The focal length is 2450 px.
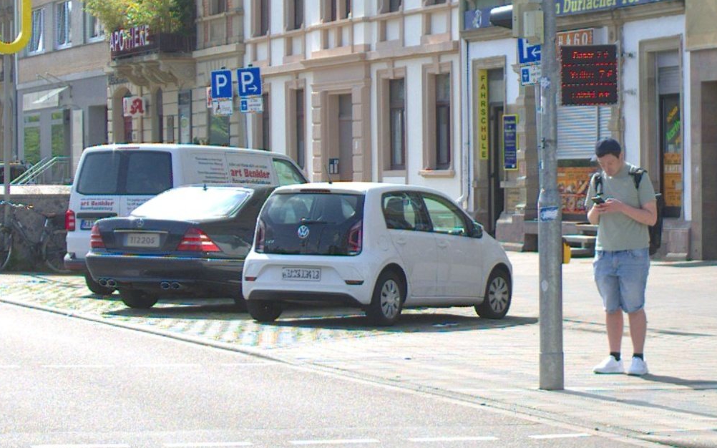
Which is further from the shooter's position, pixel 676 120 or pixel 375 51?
pixel 375 51

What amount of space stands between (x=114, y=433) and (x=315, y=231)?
12185 millimetres

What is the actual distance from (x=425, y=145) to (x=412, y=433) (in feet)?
123

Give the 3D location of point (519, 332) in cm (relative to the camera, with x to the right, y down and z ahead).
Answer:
(158, 105, 2414)

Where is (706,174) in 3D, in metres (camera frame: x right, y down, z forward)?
(5.52, -0.78, 39.04)

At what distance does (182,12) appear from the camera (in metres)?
64.1

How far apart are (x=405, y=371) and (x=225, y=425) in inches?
180

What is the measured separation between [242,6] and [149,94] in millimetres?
10112

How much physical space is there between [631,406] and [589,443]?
7.42 ft

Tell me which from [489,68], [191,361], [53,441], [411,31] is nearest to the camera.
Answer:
[53,441]

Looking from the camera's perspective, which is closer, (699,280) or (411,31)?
(699,280)

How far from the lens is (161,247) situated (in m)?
27.6

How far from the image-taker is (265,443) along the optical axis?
1326 centimetres

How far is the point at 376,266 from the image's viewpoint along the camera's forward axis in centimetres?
2539

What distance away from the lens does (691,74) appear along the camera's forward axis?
40.2 m

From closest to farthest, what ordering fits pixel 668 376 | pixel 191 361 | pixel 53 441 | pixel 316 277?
pixel 53 441, pixel 668 376, pixel 191 361, pixel 316 277

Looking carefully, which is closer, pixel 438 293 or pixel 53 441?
pixel 53 441

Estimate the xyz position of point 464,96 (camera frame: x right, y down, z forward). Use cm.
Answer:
(214, -256, 4982)

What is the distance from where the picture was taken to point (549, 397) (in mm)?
16415

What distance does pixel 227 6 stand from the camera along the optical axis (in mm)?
63798

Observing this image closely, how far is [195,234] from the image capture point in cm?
2754

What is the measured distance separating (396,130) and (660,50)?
1259cm

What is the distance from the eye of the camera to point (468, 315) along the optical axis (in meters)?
27.0
